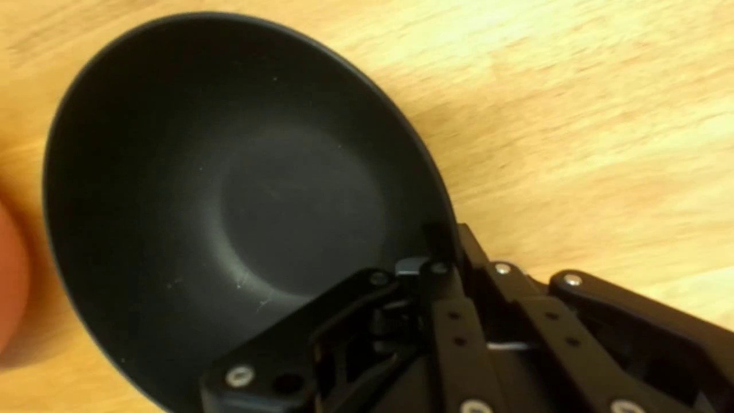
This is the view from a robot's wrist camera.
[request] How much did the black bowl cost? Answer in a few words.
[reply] Can't tell from the photo
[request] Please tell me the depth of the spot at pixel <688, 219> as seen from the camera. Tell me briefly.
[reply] Around 23.9 centimetres.
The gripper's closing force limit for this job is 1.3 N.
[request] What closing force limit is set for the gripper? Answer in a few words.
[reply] 1.3 N
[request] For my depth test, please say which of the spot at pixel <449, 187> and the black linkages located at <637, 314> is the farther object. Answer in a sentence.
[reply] The spot at pixel <449, 187> is the farther one.
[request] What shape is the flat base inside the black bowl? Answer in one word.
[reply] Round
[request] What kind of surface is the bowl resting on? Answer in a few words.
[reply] A light wooden surface
